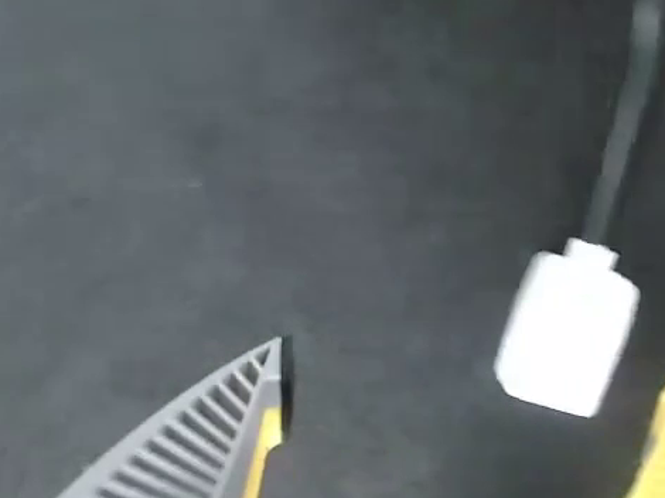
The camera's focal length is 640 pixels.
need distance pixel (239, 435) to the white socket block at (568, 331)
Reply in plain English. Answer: The vector from pixel (239, 435) to the white socket block at (568, 331) has a length of 142 millimeters.
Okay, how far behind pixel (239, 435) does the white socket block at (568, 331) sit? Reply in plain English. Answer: Along the optical axis, the white socket block at (568, 331) is offset behind pixel (239, 435) by 110 millimeters.
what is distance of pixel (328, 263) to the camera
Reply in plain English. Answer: Looking through the camera, pixel (328, 263) is about 231 millimeters away.
